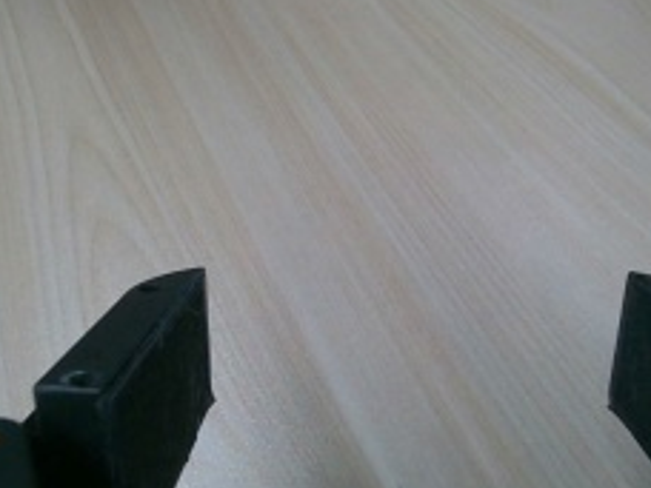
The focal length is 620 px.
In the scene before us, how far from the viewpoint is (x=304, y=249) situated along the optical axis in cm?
17.1

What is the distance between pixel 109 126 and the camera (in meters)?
0.21

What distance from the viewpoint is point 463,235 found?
0.17 meters

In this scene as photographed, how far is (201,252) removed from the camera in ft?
0.57

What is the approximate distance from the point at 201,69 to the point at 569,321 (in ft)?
0.49

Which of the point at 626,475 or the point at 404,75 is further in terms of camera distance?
the point at 404,75

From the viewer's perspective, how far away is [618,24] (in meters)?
0.21

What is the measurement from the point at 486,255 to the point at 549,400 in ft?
0.14

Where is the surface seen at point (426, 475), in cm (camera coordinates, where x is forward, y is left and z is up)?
(13.3, -2.2, -5.1)

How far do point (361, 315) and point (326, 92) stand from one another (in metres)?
0.09

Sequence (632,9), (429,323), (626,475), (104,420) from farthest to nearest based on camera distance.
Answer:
(632,9)
(429,323)
(626,475)
(104,420)

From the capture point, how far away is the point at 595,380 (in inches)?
5.51

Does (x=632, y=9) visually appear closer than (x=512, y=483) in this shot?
No

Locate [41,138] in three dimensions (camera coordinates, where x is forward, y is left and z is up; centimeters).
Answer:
(21.1, 9.4, 3.5)

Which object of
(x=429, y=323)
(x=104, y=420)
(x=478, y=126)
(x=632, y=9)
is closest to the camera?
(x=104, y=420)

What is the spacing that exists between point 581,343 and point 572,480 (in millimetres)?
33

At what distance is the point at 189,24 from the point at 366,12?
6.7 centimetres

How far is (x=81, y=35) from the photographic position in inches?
9.50

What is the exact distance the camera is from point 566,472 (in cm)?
12.9

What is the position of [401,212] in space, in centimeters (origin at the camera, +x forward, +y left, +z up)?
(17.5, -2.1, 0.9)

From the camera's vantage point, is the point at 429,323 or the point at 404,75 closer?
the point at 429,323

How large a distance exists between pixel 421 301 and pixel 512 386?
31 millimetres

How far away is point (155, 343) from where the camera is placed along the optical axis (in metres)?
0.08
